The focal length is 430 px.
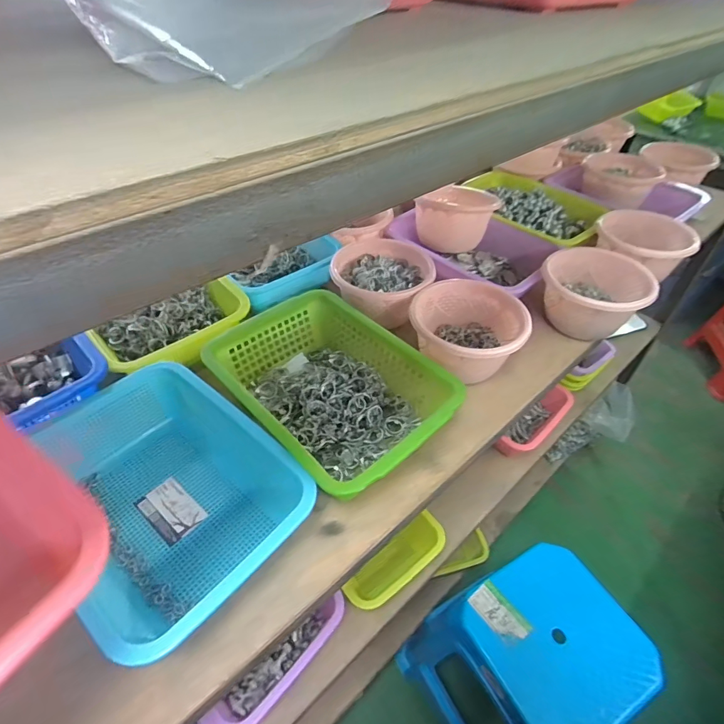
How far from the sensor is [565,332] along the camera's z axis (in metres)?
0.651

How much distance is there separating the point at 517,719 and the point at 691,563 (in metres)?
1.097

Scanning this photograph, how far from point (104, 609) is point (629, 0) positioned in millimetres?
713

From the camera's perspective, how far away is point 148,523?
0.433 metres

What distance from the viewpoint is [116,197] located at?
114 millimetres

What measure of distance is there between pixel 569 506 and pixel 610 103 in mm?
1522

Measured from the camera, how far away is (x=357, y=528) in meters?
0.442

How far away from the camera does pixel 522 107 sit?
211 mm

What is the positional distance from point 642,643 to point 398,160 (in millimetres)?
994

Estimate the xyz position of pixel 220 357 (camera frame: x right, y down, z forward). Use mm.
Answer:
(-169, -6, 516)

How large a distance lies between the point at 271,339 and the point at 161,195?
17.73 inches

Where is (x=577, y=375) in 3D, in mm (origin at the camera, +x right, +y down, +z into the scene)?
(489, 30, 978)

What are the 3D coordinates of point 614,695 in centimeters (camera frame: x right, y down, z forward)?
(43.0, 56.9, 73.7)

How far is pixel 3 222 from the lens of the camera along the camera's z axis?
10.2cm

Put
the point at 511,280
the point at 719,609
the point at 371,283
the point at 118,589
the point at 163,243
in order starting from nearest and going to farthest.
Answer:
the point at 163,243
the point at 118,589
the point at 371,283
the point at 511,280
the point at 719,609

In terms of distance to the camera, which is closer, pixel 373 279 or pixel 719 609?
pixel 373 279

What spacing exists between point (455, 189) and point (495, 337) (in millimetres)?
309

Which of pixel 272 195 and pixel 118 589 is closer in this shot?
pixel 272 195

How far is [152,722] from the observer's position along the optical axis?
0.330 meters

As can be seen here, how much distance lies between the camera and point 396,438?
0.502 meters

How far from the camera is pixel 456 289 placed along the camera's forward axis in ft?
1.991

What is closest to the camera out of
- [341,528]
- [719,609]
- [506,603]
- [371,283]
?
[341,528]

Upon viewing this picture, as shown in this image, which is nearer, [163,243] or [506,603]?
[163,243]
